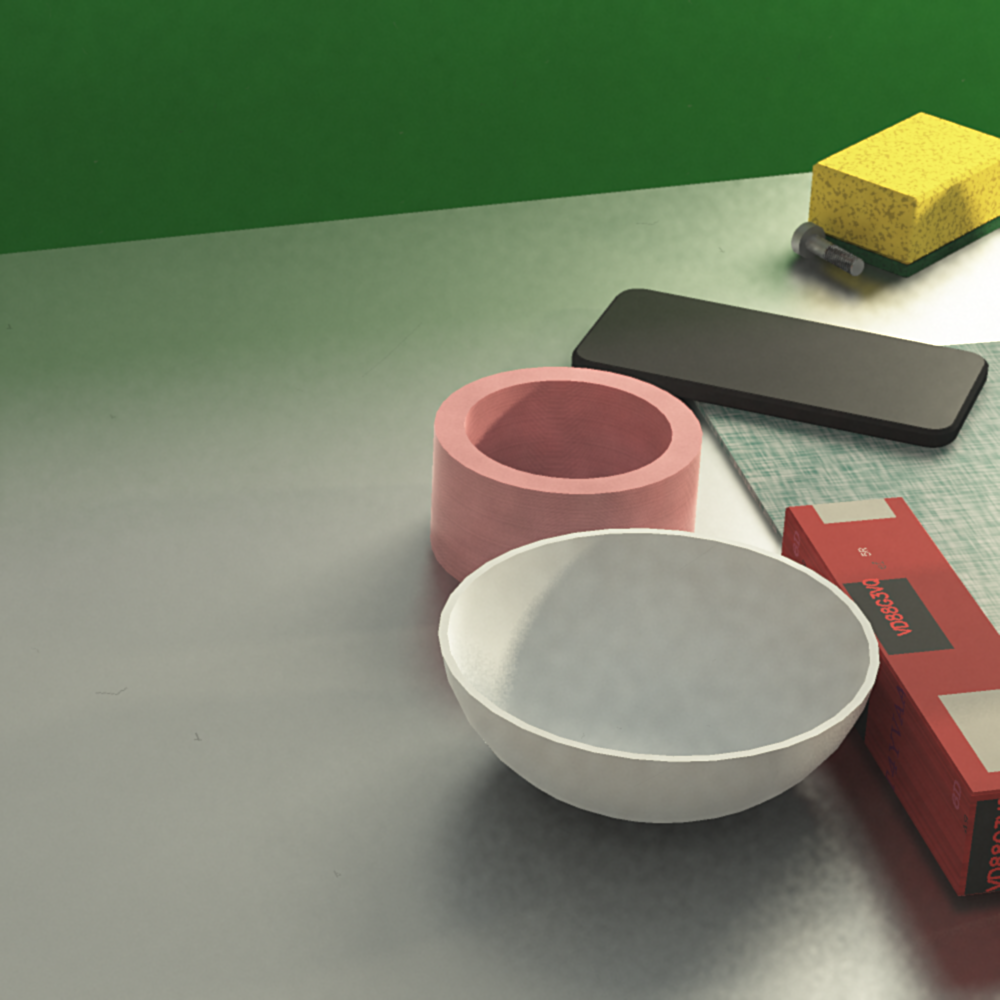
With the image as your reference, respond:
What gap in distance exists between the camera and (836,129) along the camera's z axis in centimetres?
169.2

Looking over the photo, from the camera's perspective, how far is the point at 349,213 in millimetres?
1626

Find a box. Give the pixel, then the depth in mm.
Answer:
(919, 675), 1089 mm

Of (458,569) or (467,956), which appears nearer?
(467,956)

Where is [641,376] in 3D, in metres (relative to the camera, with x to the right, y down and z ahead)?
(0.057, -0.050, 1.338)

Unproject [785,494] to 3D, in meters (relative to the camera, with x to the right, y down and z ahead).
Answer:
(0.109, -0.002, 1.272)

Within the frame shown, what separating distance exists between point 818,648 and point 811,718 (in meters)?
0.027

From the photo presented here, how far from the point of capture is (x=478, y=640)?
1.117 meters

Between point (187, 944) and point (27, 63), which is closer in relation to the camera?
point (187, 944)

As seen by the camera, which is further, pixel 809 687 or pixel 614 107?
pixel 614 107

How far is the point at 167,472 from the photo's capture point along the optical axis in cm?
127.3

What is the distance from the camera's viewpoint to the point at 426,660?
116.4cm

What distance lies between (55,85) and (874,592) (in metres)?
0.573

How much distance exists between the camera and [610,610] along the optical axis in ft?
3.776

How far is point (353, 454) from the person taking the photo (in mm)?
1292

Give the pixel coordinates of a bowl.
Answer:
[657,670]

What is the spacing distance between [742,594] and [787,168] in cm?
58.8

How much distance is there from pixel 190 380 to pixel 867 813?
379 mm

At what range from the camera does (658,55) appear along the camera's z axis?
1.639m
